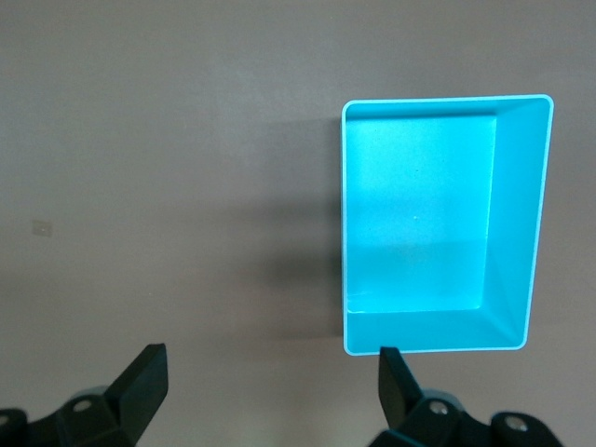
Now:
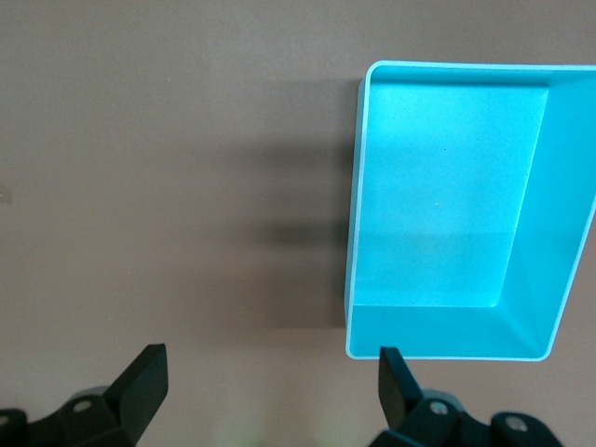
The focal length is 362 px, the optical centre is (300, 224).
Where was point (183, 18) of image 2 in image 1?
[197, 78]
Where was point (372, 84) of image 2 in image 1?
[349, 120]
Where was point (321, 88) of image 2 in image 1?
[309, 126]
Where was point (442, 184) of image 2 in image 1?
[418, 200]
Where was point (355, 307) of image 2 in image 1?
[350, 314]
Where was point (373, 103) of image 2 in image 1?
[352, 136]
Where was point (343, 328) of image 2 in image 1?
[342, 333]
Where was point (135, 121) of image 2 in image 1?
[158, 161]
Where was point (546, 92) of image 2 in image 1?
[494, 119]
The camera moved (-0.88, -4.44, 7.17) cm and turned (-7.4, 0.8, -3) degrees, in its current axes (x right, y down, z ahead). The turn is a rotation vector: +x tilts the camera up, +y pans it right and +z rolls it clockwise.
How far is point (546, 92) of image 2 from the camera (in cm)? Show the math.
Match in image 1: (494, 119)
Lens distortion: small
With the camera's turn undone = (494, 119) rotated by (7.4, -0.8, 3) degrees = (503, 78)
Disparity in x = 503 - 546 = -43 px
Pixels from centre = 503 - 300 = 203 px
Depth = (focal length × move right - pixels from centre × move ahead) / disparity = (362 × (-0.88) - 203 × 7.17) / (-43) = (-318.56 - 1455.51) / (-43) = -1774.07 / (-43) = 41.3 cm
